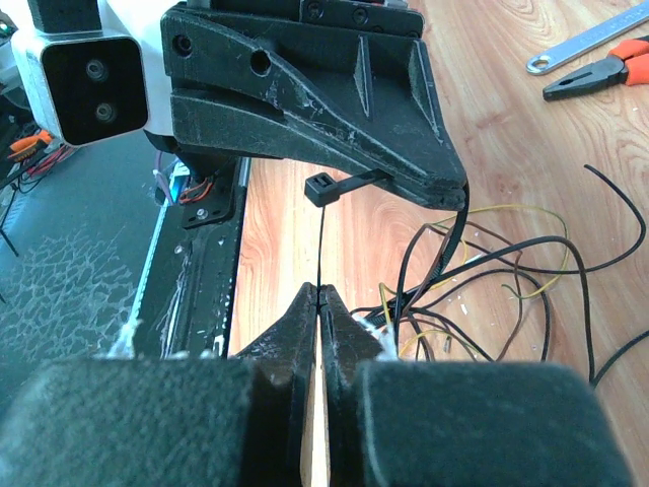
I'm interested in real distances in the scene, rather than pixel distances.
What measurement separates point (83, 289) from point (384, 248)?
0.389m

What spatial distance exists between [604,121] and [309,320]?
0.383 m

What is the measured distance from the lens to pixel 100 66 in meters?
0.153

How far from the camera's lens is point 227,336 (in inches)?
14.91

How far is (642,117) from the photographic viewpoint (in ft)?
1.124

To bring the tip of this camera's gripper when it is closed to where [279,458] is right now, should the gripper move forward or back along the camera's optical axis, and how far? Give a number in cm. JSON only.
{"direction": "back", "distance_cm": 10.1}

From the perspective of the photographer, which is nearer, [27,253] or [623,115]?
[623,115]

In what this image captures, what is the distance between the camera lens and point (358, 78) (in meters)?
0.151

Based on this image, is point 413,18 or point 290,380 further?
point 413,18

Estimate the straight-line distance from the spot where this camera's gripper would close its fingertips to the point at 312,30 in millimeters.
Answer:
100

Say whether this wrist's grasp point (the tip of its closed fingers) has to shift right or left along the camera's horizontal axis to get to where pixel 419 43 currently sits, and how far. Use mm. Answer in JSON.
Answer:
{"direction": "right", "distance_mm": 45}

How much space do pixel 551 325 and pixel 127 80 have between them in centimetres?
29.8

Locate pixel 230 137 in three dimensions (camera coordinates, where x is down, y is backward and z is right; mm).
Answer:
(-42, -161, -37)

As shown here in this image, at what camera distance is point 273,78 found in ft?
0.454

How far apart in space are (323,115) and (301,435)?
0.104 meters

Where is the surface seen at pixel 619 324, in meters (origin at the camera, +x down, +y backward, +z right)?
(0.056, -0.263, 0.201)

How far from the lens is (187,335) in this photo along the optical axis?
1.301ft

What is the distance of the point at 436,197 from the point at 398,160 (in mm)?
16

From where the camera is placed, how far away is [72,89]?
0.151 meters

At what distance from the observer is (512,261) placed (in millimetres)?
315

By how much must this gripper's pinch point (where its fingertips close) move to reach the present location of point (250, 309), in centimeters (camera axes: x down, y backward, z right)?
(4.7, -23.3, -6.2)

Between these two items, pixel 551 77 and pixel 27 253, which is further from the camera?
pixel 27 253

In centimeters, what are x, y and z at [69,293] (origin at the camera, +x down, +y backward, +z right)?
(6.8, -50.4, -32.5)

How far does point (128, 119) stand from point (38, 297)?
482mm

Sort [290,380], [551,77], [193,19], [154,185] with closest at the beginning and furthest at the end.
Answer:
[290,380]
[193,19]
[551,77]
[154,185]

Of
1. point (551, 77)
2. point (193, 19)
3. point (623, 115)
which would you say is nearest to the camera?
point (193, 19)

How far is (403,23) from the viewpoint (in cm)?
15.6
